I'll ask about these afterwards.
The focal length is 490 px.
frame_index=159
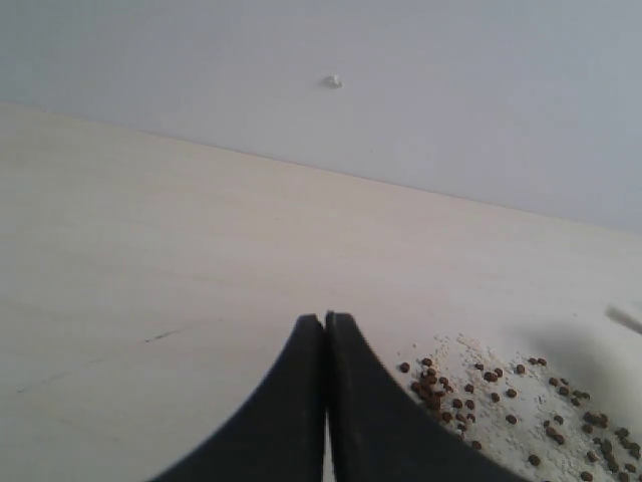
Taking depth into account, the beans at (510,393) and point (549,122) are 41.6 centimetres apart.
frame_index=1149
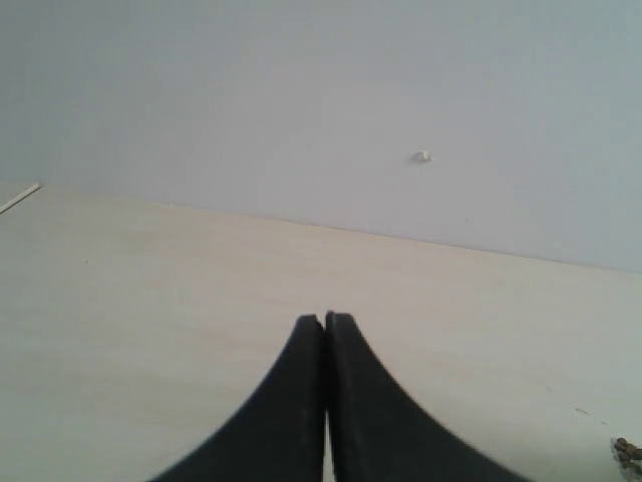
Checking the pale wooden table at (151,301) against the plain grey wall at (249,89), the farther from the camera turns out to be the plain grey wall.
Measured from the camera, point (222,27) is 58.5 centimetres away.
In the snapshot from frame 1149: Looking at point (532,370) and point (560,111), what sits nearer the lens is point (532,370).
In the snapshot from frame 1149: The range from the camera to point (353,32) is 58.0 centimetres.
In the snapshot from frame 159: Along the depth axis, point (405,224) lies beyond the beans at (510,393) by 22.0 centimetres.
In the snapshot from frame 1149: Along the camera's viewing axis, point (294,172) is 67.4 centimetres out.
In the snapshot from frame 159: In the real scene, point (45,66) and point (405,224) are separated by 47.6 centimetres, point to point.
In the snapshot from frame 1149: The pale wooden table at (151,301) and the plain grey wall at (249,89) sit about 28.6 centimetres from each other.
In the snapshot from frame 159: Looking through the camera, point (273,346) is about 39.1 centimetres away.
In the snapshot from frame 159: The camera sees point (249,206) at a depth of 56.8 centimetres.
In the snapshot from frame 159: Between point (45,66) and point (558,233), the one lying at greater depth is point (558,233).
